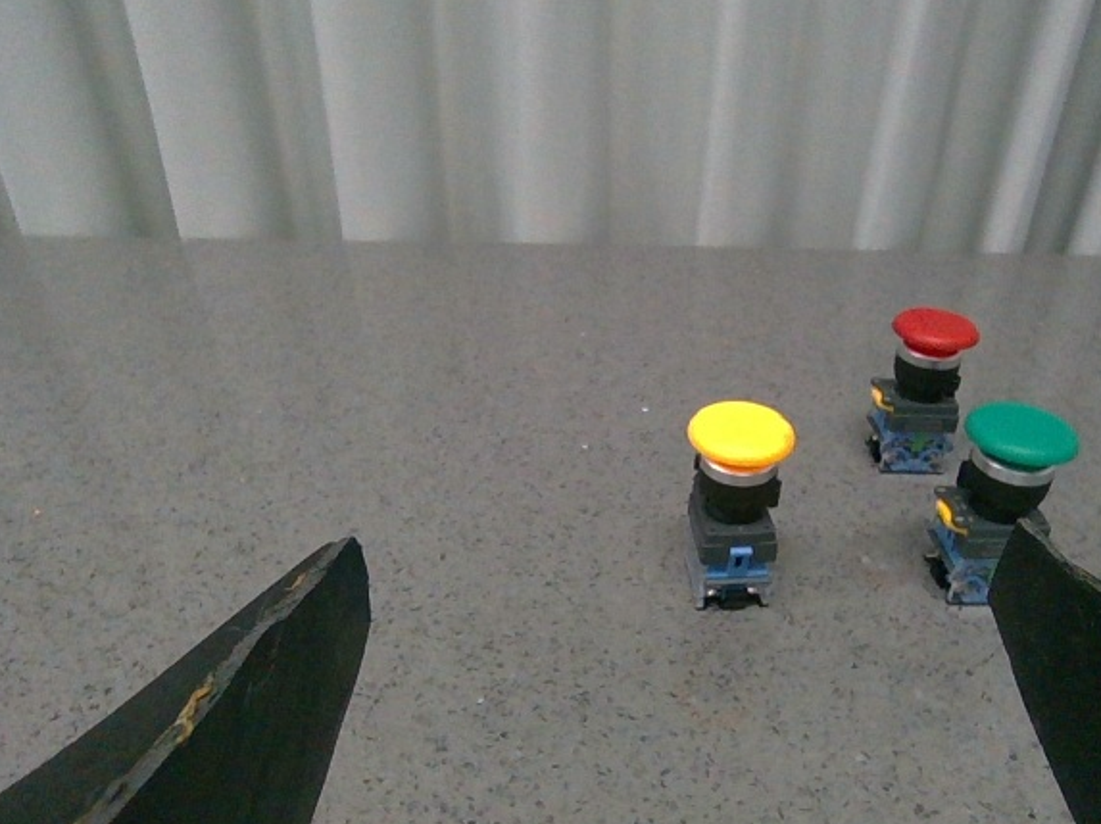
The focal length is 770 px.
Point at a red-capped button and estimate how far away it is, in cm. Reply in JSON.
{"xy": [938, 335], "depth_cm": 34.8}
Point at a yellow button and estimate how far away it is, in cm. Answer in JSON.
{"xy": [734, 433], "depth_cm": 27.4}
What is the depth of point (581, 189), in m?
0.669
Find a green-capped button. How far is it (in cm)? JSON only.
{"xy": [1015, 433], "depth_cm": 27.1}
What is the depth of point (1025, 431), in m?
0.272
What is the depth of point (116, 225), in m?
0.703
